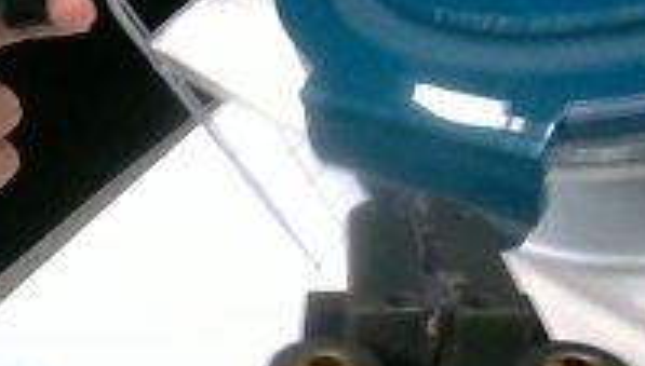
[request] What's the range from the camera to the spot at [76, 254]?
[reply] around 57.7 cm
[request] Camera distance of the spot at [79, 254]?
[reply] around 57.6 cm
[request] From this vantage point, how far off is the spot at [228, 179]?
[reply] around 55.9 cm
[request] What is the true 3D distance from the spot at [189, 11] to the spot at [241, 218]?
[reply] around 22.4 cm
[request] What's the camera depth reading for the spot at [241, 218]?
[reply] around 52.3 cm
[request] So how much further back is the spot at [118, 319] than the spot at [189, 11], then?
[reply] around 18.2 cm
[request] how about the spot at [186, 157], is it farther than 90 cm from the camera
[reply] no
